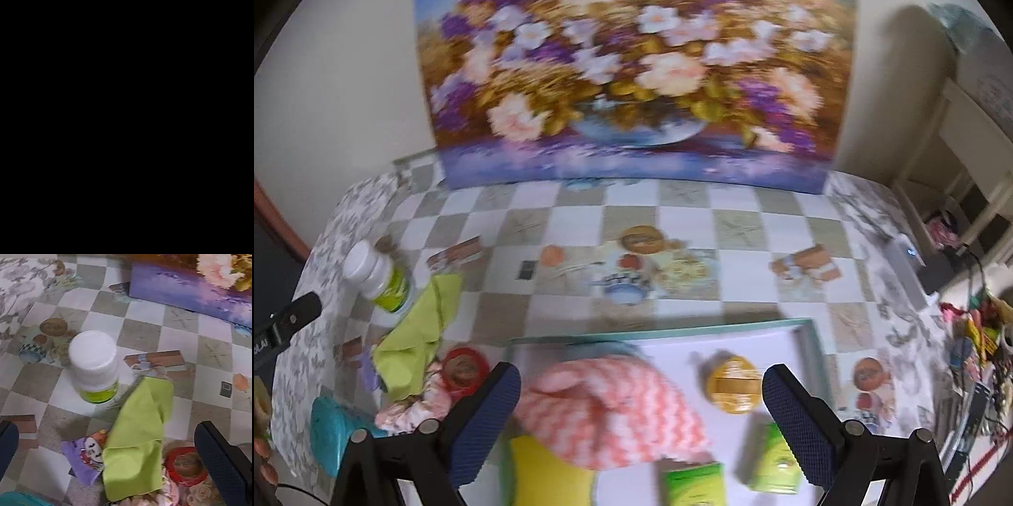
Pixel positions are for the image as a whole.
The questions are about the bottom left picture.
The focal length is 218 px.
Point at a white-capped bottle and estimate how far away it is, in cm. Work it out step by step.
Location: (93, 366)
Edges: (71, 370), (118, 363)
Size in pixels = sqrt((118 - 71)^2 + (370 - 363)^2) = 48 px
True size: about 5.2 cm
Distance = focal length * true size / size in pixels = 218 * 5.2 / 48 = 23.6 cm
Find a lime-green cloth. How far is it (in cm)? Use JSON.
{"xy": [137, 437], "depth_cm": 24.5}
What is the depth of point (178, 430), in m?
0.273
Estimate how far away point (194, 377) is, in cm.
31.2
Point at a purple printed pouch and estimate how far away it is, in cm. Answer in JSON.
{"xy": [83, 454], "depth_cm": 22.9}
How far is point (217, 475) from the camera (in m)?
0.080
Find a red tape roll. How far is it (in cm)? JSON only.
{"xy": [185, 465], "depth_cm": 24.8}
